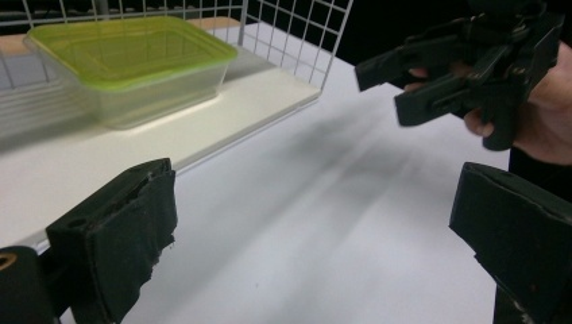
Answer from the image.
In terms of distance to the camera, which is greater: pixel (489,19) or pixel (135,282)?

Pixel (489,19).

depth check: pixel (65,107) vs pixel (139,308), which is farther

Pixel (65,107).

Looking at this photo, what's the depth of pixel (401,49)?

25.3 cm.

